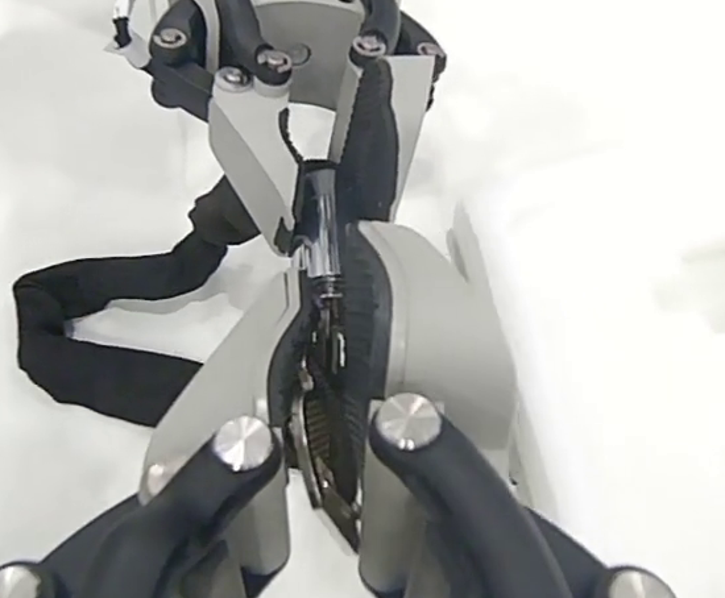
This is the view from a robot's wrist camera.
(1) what depth is pixel (61,200) at
Solution: Looking through the camera, pixel (61,200) is about 35.0cm away.
(2) What's the spatial distance between pixel (183,191) and pixel (12,306)?
Solution: Taking depth into account, pixel (183,191) and pixel (12,306) are 11.0cm apart.
(3) Which one is more distant from the lens: pixel (330,66) or pixel (708,576)?
Solution: Of pixel (330,66) and pixel (708,576), the one farther from the camera is pixel (708,576).
(4) For my depth test, please say which of pixel (473,382) and pixel (12,306) is the farther object.
Solution: As for pixel (473,382) and pixel (12,306), the farther away is pixel (12,306).
(5) Length of the straight line joining pixel (708,576) and pixel (61,200)?
Solution: As the crow flies, pixel (708,576) to pixel (61,200) is 36.2cm.
(6) Estimate the camera's range to pixel (183,191).
Solution: Measured from the camera, pixel (183,191) is 34.5cm away.
(7) Compute the depth of pixel (454,63) in camera coordinates.
Solution: The range from the camera to pixel (454,63) is 35.5cm.
(8) Measure pixel (454,63) to pixel (330,66), straight line.
Solution: The straight-line distance between pixel (454,63) and pixel (330,66) is 17.8cm.
